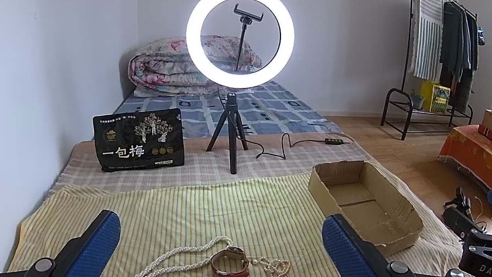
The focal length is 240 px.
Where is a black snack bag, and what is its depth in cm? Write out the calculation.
Location: (138, 140)
Edge pixels: (136, 111), (141, 169)
Span in pixels = sqrt((141 - 136)^2 + (169 - 111)^2) = 58 px
Real span: about 15.0 cm
Distance = focal length * real span / span in pixels = 240 * 15.0 / 58 = 62.1 cm
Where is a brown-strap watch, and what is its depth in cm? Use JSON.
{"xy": [229, 263], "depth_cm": 37.0}
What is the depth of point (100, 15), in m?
0.843
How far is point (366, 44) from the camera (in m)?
1.766
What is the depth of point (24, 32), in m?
0.373
